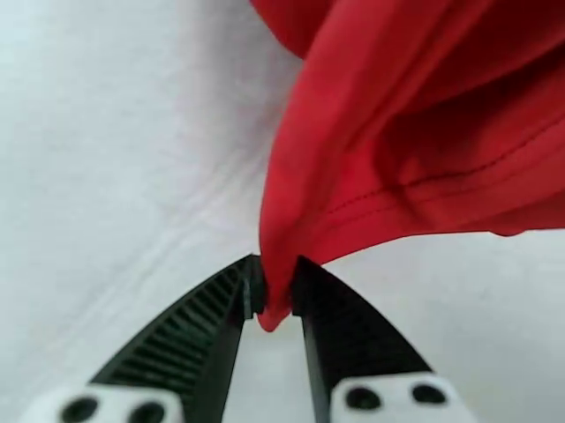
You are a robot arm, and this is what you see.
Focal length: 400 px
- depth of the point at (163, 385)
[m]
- approximately 0.079m
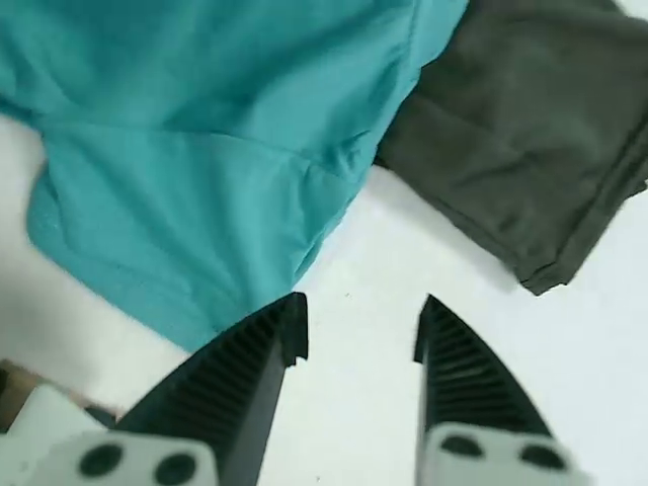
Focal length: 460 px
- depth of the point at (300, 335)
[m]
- approximately 0.128m
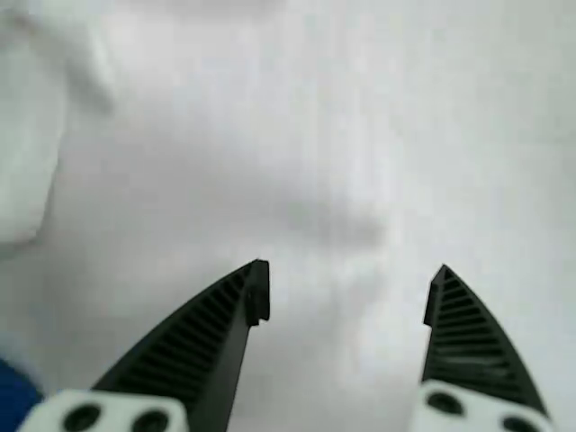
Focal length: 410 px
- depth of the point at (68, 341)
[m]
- approximately 0.163m
